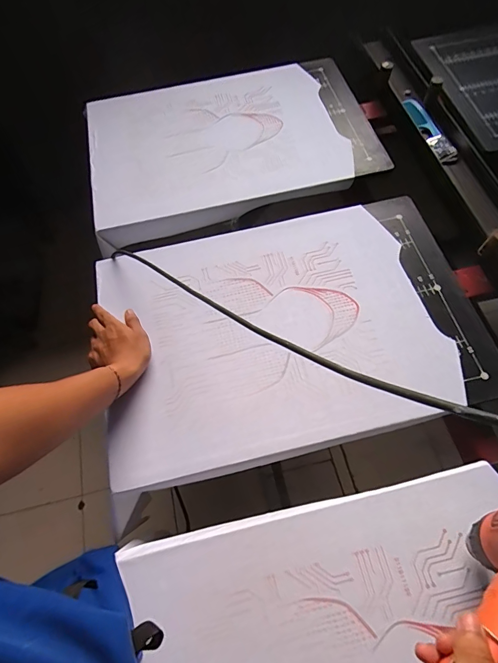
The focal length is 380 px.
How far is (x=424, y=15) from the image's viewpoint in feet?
3.168

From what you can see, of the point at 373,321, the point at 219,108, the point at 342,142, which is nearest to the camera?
the point at 373,321

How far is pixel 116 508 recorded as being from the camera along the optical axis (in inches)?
21.08

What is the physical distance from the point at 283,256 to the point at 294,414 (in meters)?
0.290

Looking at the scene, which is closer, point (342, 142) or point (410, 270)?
point (410, 270)

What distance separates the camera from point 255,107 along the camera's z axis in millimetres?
884

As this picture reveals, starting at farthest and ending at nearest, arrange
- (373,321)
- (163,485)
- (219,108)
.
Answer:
(219,108) → (373,321) → (163,485)

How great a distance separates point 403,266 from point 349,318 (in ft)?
0.471

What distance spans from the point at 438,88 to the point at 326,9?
1.079 feet

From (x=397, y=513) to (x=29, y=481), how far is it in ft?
4.492

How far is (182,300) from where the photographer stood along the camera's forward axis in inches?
26.11

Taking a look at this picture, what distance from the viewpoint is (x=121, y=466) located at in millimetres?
534

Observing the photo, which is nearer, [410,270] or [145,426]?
[145,426]

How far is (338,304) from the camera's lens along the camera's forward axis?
2.087ft

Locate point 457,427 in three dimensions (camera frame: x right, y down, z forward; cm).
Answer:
(31.8, 14.7, 58.5)

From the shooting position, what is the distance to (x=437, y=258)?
67.6 centimetres

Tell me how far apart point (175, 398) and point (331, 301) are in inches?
11.74

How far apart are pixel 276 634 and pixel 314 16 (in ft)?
3.891

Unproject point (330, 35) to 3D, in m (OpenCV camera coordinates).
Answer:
(0.201, -0.734, 0.948)

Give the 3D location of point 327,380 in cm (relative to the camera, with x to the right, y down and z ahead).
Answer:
(11.4, 7.2, 56.0)

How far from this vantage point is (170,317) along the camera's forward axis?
64.7cm

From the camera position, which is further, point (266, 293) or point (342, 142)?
point (342, 142)

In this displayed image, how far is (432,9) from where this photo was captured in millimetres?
960
